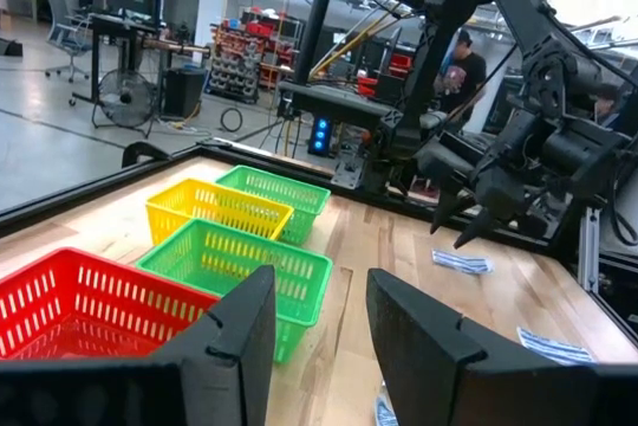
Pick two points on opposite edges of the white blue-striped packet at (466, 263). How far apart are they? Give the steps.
Physical size ≈ 10.0 cm
Edges: (432, 258), (493, 268)
Apparent size = √((493 - 432)² + (268 - 258)²) = 62 px
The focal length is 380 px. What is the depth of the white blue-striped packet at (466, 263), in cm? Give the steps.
Distance = focal length · physical size / apparent size = 380 · 10.0 / 62 = 61.3 cm
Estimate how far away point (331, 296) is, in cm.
44.6
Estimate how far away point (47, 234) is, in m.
0.436
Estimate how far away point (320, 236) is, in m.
0.582
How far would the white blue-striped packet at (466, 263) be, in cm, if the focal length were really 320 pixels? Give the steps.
Distance = focal length · physical size / apparent size = 320 · 10.0 / 62 = 51.6 cm
